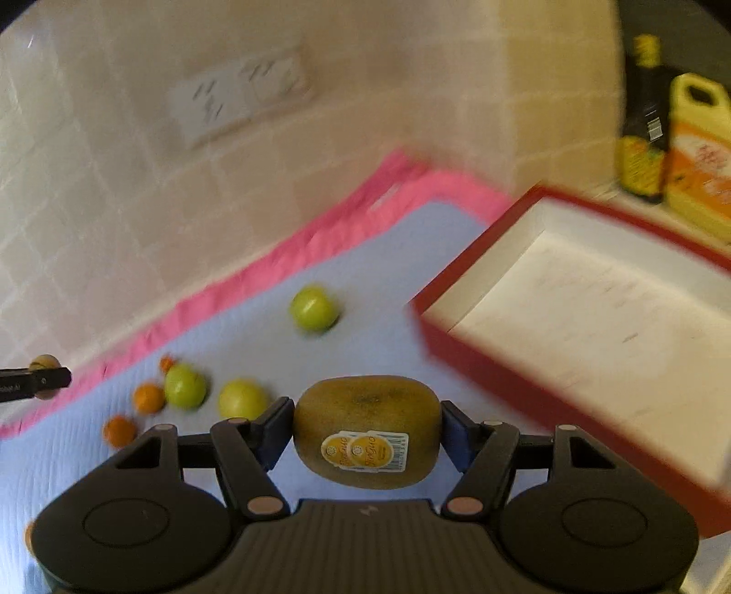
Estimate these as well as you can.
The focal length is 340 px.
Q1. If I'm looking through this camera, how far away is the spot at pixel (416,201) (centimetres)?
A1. 44.8 cm

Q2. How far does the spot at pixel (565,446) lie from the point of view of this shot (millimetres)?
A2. 72 mm

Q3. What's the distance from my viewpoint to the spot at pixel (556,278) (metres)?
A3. 0.315 m

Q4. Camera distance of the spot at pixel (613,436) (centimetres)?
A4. 15.1 cm

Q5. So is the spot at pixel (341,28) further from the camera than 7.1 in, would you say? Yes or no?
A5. yes

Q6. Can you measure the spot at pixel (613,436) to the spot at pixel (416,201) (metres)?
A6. 0.384 m

